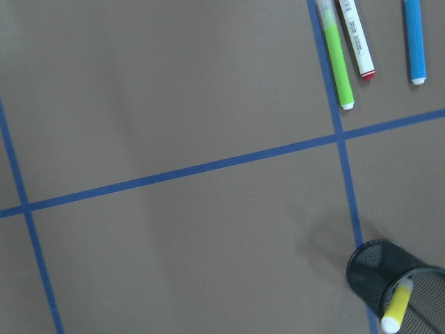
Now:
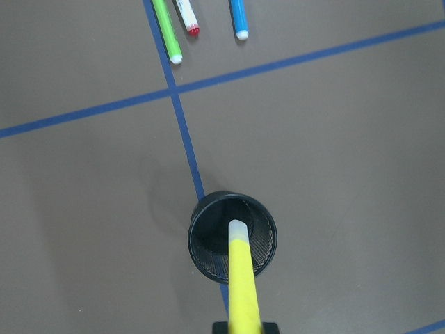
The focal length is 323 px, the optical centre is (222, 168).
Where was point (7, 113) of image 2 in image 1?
[177, 155]
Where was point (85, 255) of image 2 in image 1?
[244, 292]
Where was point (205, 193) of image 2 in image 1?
[363, 240]
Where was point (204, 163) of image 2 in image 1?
[365, 211]
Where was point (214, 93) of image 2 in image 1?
[382, 140]
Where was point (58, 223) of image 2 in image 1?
[221, 261]
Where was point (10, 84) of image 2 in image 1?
[181, 126]
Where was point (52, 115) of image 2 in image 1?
[219, 158]
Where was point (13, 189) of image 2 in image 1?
[181, 227]
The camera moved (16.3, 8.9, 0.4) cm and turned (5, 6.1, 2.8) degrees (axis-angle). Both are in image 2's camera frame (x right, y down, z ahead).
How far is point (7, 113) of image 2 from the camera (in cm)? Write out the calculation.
Same point in image 1: (177, 155)
Lens distortion: small
Corrected for the turn = (177, 155) rotated by (-5, -6.1, -2.8) degrees = (141, 186)
Disparity in x = 141 − 7 = 134 px
Pixels from centre = 141 − 222 = -81 px
Depth = (focal length × move right − pixels from centre × move ahead) / disparity = (323 × 16.3 − (-81) × 0.4) / 134 = (5264.9 − (-32.4)) / 134 = 5297.3 / 134 = 39.5 cm
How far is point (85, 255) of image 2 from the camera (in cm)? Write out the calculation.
Same point in image 1: (244, 292)
Lens distortion: small
Corrected for the turn = (244, 292) rotated by (-5, -6.1, -2.8) degrees = (217, 325)
Disparity in x = 217 − 85 = 132 px
Pixels from centre = 217 − 222 = -5 px
Depth = (focal length × move right − pixels from centre × move ahead) / disparity = (323 × 16.3 − (-5) × 0.4) / 132 = (5264.9 − (-2)) / 132 = 5266.9 / 132 = 39.9 cm
